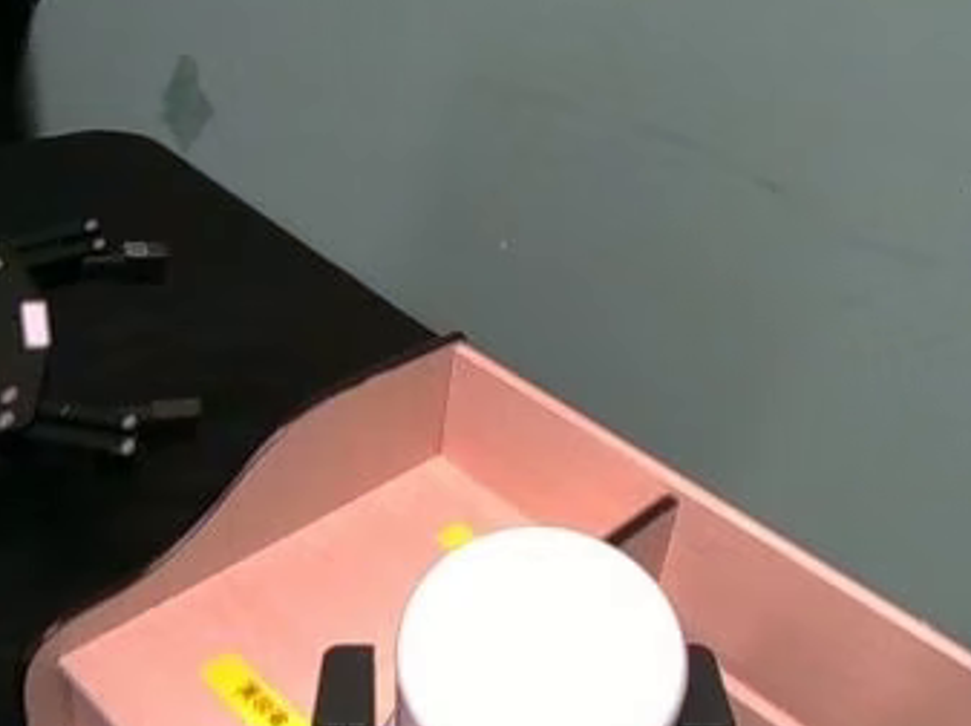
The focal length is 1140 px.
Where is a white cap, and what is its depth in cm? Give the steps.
Pixel: (540, 649)
Opposite edges: (399, 697), (681, 697)
Apparent size = 681 - 399 = 282 px
True size: about 3.2 cm
Depth = focal length * true size / apparent size = 1140 * 3.2 / 282 = 12.9 cm
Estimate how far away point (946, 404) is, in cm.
47.9
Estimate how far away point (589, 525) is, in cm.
41.7
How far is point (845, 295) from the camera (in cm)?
49.9
